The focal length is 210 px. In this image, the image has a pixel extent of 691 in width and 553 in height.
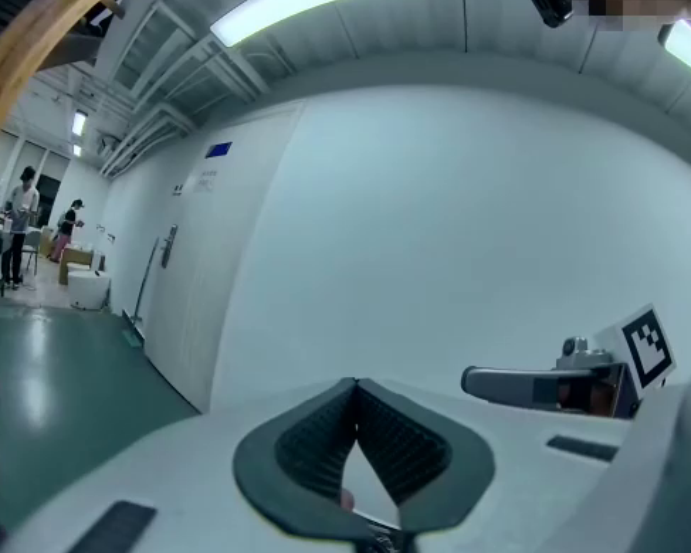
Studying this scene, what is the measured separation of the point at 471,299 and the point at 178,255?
6.265ft

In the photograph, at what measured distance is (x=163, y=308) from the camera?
1.423m

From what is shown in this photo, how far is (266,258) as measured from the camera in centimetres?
106.9

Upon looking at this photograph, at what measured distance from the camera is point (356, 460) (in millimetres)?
683

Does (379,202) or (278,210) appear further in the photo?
(278,210)

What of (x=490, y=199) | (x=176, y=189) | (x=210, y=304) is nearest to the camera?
(x=490, y=199)

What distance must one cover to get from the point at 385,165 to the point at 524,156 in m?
0.630

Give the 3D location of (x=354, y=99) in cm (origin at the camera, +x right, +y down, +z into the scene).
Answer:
(3.8, -105.5, 106.7)

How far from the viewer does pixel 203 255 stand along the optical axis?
1.288 metres

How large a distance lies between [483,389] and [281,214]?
1.121m

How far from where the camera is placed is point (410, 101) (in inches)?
36.48

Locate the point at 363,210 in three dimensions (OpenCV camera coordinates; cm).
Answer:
(7.9, -29.0, 91.3)

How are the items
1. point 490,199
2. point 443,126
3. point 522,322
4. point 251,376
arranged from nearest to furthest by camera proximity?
1. point 522,322
2. point 490,199
3. point 443,126
4. point 251,376

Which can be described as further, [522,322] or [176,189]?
[176,189]

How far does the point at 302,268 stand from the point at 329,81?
1.337m

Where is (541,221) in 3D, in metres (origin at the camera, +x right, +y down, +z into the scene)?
(0.752, -0.215, 0.631)

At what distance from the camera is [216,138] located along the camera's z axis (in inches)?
61.07

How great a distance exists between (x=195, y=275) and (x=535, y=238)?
1858 mm

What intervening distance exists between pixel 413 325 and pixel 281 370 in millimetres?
632

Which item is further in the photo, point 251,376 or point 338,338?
point 251,376

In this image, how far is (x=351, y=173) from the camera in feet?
3.186

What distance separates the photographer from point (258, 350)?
0.997m

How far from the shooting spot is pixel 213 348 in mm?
1129
